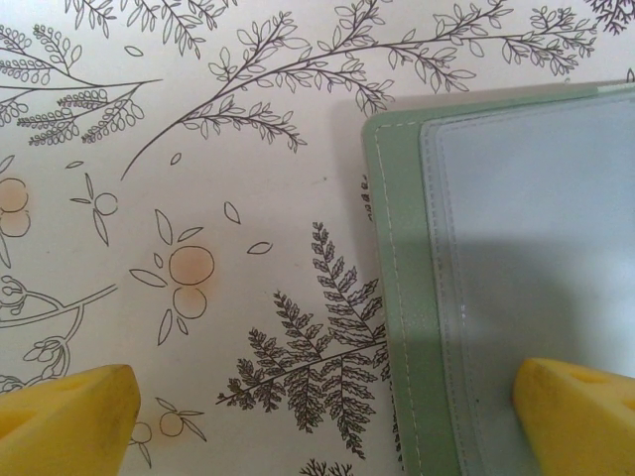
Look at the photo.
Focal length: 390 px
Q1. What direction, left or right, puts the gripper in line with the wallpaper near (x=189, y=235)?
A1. left

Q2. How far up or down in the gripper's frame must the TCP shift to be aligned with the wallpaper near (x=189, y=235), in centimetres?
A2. up 2.6

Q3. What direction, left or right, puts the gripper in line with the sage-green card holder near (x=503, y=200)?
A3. right

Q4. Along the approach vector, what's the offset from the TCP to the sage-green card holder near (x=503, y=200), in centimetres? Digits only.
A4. 1.7

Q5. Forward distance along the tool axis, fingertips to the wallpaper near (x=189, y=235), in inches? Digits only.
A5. 1.0

